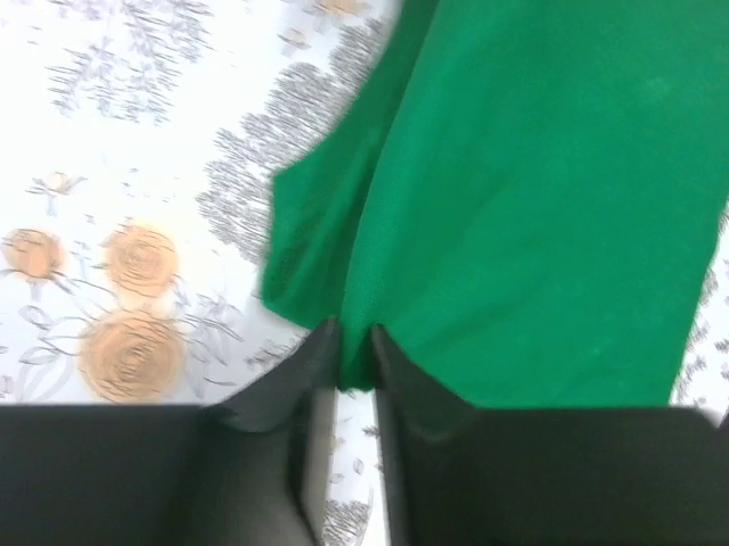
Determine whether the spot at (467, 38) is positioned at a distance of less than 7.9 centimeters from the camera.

No.

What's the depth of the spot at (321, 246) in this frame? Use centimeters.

Around 19.0 centimeters.

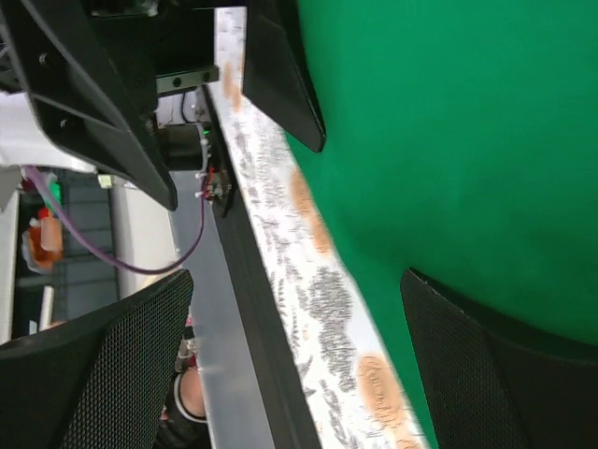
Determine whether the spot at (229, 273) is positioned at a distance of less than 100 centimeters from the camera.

Yes.

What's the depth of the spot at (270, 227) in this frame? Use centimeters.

Around 34.0 centimeters.

